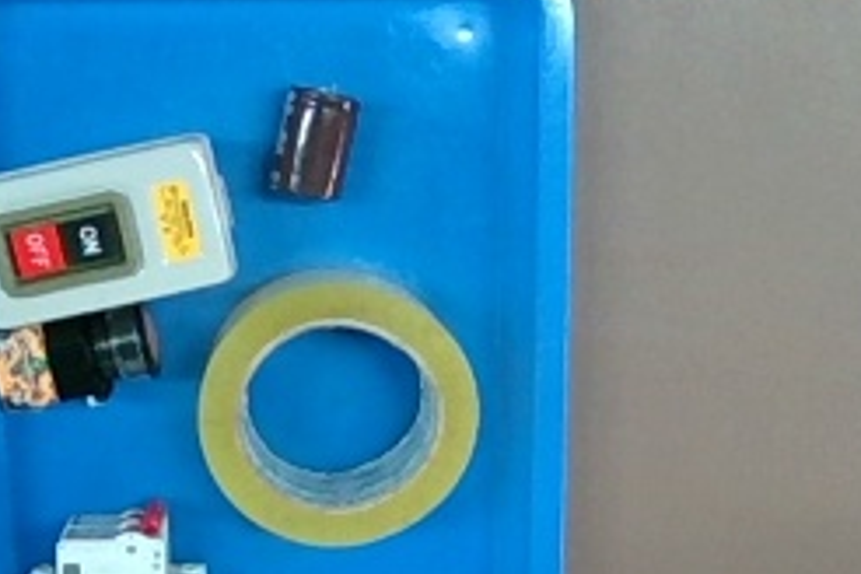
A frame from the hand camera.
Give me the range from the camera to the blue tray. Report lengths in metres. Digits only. 0.552
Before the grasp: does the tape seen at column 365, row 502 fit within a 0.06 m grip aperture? No.
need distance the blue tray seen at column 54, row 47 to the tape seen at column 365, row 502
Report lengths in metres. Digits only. 0.225
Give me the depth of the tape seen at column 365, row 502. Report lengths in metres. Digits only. 0.558
